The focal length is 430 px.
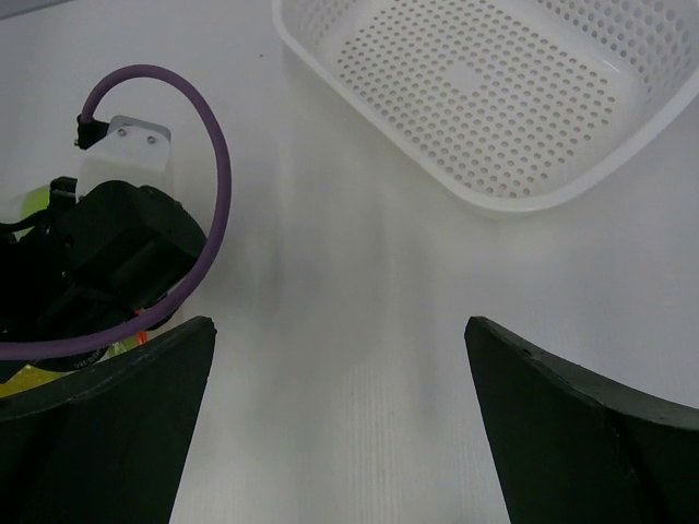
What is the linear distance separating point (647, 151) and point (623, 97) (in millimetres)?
55

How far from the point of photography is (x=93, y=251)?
216mm

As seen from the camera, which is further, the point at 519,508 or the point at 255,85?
the point at 255,85

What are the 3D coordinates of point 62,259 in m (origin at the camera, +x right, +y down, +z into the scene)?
(-0.149, -0.003, 0.220)

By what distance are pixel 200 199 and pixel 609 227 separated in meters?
0.407

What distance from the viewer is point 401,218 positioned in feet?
1.348

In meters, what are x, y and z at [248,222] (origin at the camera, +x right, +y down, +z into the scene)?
(-0.106, -0.046, 0.451)

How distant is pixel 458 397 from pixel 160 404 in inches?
11.66

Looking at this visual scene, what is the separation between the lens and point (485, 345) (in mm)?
130

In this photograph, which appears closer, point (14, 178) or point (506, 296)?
point (506, 296)

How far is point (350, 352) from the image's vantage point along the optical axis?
389 millimetres

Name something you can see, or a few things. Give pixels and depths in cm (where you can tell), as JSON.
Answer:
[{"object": "purple cable", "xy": [223, 180]}, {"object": "white perforated basket", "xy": [497, 200], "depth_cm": 30.5}]

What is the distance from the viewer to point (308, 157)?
45.5 cm

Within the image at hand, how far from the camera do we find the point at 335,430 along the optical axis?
374 mm

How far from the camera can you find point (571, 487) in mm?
81

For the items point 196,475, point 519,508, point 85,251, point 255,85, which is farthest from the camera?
point 255,85

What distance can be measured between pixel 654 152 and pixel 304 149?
0.330m

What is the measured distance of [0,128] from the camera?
1.944 feet
